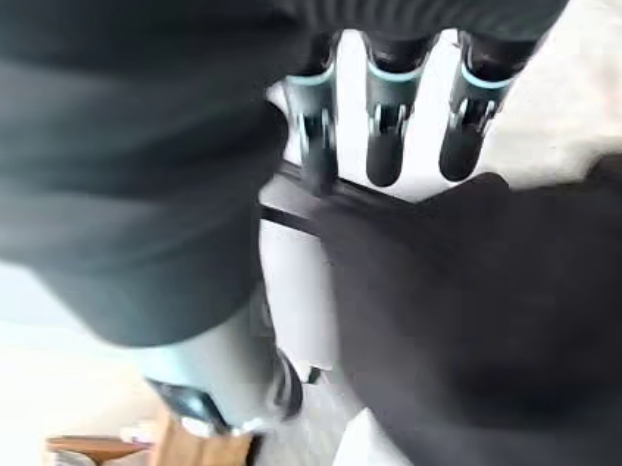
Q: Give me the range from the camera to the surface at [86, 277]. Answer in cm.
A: Roughly 7.5 cm.
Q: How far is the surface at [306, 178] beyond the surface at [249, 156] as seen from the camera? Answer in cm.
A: It's 11.7 cm farther away.
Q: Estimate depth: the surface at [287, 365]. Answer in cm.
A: About 14.3 cm from the camera.
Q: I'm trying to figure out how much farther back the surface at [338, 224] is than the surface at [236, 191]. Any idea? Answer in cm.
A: The surface at [338, 224] is farther by 7.5 cm.
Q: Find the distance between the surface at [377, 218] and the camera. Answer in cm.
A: About 13.1 cm from the camera.
